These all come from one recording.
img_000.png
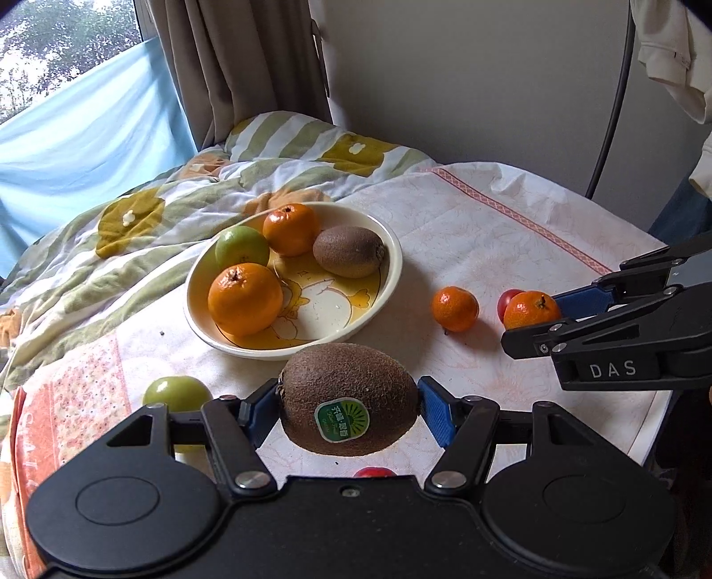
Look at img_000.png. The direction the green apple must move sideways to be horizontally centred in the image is right.
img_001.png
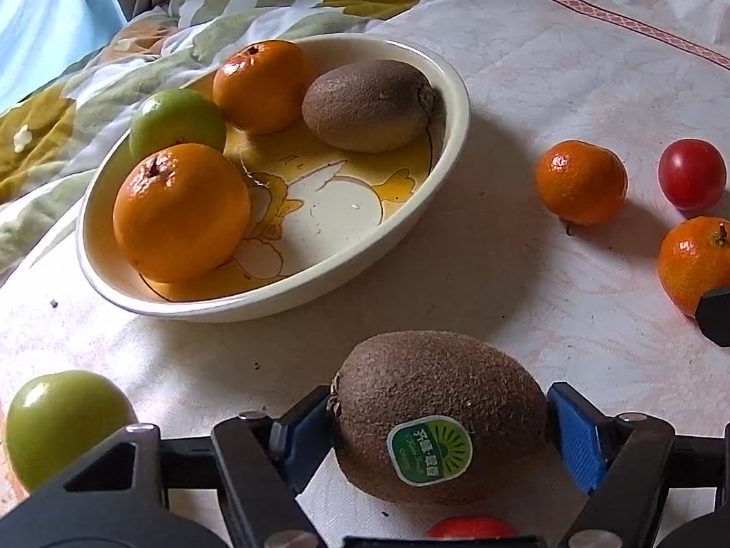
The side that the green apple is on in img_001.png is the left.
